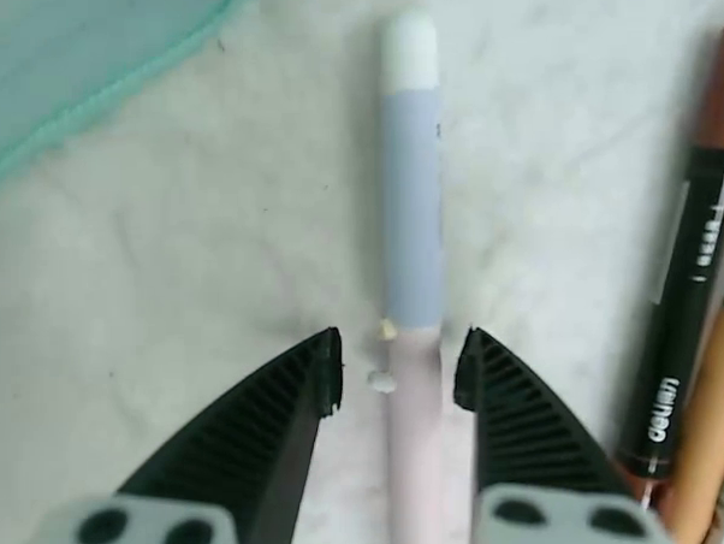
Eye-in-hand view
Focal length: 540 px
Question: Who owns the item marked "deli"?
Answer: Can't tell from the photo.

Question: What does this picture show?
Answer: Two black gripper fingers are on either side of a pale blue and pink pen-like stick on a whitish surface, with a black pen marked "deli" and an orange stick at the right and a teal cloth-like item at the top left.

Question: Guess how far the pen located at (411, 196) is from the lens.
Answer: Approx. 12.6 cm

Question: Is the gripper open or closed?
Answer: The gripper is open, with a gap between its fingers.

